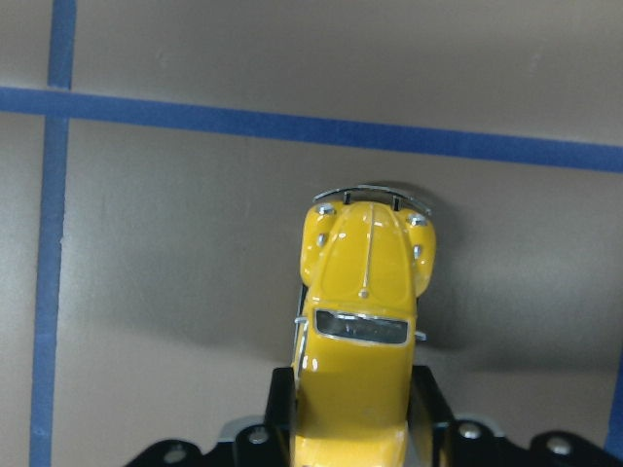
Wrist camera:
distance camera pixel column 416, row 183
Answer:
Its depth is about 17.9 cm.
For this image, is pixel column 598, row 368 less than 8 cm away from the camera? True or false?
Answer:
False
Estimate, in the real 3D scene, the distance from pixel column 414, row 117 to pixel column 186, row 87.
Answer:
Approximately 9.2 cm.
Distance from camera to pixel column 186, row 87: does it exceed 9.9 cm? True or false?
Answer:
True
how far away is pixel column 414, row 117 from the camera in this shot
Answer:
17.7 cm.
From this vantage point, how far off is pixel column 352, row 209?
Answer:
That's 15.4 cm.
